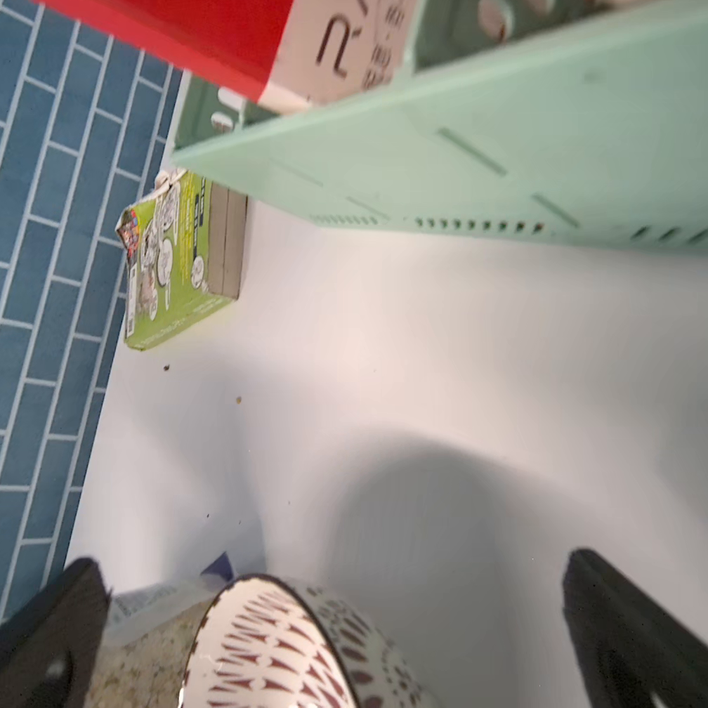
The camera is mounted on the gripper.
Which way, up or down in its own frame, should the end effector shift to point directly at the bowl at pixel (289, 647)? It's down in the gripper's frame.
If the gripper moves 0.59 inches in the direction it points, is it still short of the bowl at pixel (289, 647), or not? Yes.
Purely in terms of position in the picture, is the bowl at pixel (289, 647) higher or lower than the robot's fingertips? In the picture, the bowl at pixel (289, 647) appears lower than the robot's fingertips.
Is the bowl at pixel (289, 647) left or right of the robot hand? Going by the photo, left.
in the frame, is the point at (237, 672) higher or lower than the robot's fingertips The point at (237, 672) is lower in the frame.
